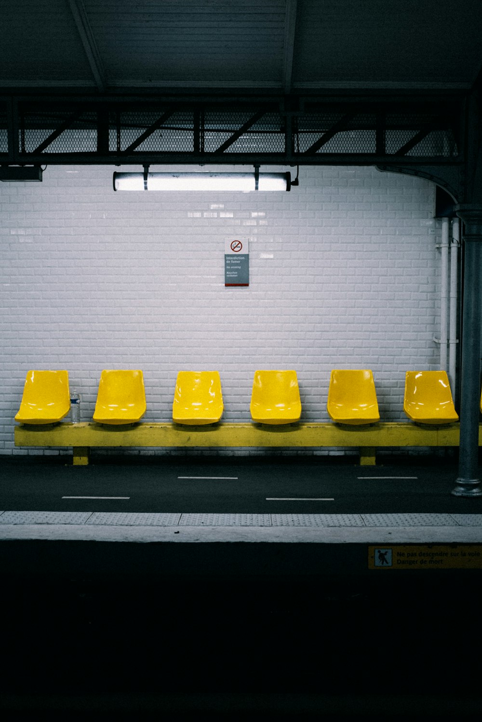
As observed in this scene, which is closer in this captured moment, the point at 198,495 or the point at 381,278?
the point at 198,495

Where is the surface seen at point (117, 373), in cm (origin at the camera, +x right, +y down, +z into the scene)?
(-144, 15, 688)

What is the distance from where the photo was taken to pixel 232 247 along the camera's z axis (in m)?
6.78

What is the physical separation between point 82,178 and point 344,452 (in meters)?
4.41

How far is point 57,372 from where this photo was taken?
22.6ft

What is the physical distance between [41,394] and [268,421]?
266 centimetres

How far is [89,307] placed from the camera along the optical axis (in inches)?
271

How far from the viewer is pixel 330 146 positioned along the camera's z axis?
21.9 ft

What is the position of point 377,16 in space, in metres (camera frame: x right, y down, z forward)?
(1.01, -2.57, 4.38)

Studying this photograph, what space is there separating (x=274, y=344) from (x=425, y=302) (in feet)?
5.98

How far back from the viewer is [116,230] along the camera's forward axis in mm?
6812

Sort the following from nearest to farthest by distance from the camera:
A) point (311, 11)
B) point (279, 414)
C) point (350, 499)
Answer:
1. point (311, 11)
2. point (350, 499)
3. point (279, 414)

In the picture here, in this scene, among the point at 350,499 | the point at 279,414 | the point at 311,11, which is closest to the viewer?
the point at 311,11

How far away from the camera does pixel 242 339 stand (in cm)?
689

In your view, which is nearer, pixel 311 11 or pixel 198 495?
pixel 311 11

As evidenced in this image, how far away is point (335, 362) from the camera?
6914 mm

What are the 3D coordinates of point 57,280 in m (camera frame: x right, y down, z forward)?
(-2.14, -0.94, 6.88)

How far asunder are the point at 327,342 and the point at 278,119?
2.53m

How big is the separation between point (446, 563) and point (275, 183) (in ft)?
13.5

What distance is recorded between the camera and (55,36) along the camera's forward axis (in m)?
4.56

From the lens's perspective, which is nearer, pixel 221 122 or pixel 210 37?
pixel 210 37

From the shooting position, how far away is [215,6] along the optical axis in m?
4.33

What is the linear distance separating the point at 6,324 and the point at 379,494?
15.1 feet
